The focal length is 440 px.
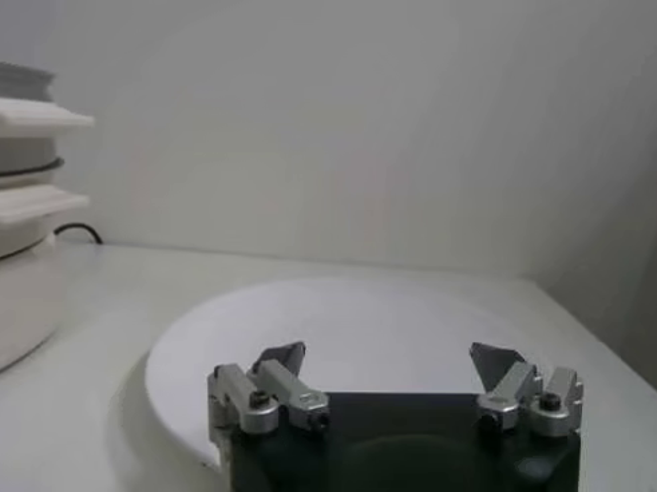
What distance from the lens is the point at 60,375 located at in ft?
1.16

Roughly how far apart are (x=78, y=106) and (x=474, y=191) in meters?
0.56

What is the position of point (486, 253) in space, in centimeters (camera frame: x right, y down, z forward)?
(23.7, 1.1, 63.8)

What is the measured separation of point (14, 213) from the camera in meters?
0.29

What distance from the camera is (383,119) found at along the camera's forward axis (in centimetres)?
59.1

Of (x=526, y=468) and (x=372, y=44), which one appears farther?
(x=372, y=44)

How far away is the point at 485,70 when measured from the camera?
1.843 ft

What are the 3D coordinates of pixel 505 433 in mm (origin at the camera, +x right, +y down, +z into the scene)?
(59, 63, 140)

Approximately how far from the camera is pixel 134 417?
0.31 meters

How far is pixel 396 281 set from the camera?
603mm

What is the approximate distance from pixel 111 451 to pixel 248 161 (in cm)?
41.9

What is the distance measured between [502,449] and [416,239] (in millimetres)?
518

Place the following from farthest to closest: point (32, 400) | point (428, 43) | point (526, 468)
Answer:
1. point (428, 43)
2. point (32, 400)
3. point (526, 468)

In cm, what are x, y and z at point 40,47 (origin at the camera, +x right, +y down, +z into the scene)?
(-37.7, -26.2, 61.2)

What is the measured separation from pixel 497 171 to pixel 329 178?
0.776 feet

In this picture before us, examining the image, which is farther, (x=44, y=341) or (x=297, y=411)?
(x=44, y=341)

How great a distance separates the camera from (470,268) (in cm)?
64.9

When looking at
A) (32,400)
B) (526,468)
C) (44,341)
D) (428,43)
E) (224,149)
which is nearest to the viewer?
(526,468)

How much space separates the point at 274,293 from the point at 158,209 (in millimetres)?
279

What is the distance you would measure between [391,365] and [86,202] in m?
0.28

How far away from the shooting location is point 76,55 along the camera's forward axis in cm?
61.1

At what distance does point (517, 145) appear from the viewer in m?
0.59

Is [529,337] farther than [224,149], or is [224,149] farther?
[224,149]
